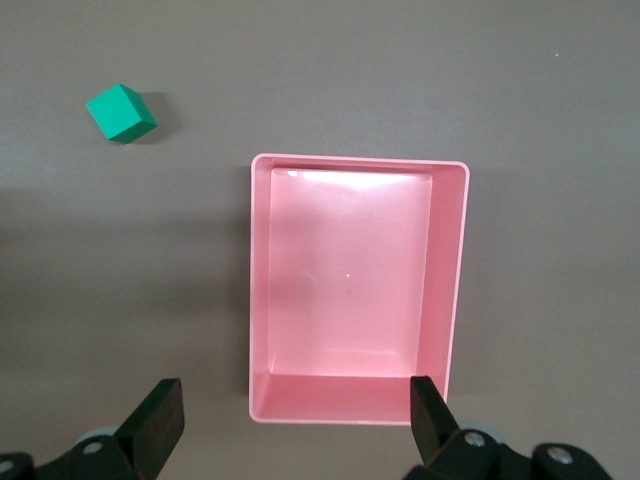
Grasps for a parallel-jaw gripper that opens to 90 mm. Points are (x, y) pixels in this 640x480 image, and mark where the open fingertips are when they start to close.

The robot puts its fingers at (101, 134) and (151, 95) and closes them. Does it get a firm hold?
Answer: Yes

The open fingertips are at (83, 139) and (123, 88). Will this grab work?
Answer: No

